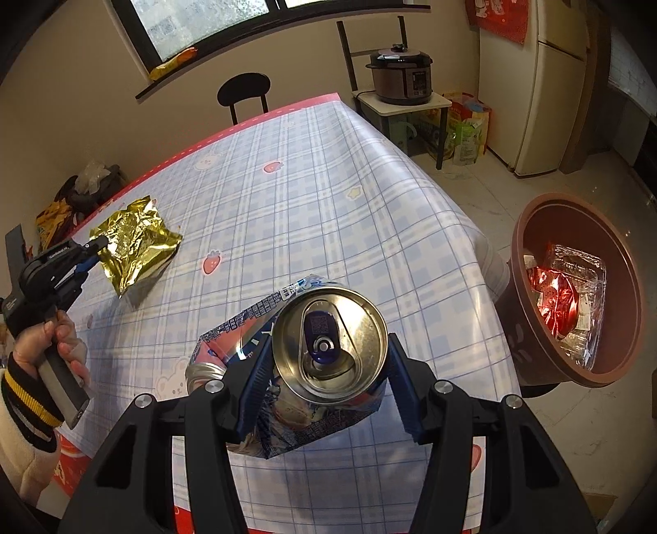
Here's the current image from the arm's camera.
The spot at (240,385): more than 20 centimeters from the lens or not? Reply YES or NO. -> NO
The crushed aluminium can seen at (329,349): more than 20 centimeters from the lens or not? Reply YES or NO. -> NO
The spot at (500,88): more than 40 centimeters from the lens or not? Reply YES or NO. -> YES
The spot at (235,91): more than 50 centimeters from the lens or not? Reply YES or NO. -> YES
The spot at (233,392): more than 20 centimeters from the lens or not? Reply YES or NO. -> NO
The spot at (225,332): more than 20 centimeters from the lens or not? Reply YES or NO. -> NO
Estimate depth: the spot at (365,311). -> approx. 11 centimeters
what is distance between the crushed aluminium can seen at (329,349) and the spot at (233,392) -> approx. 4 centimeters
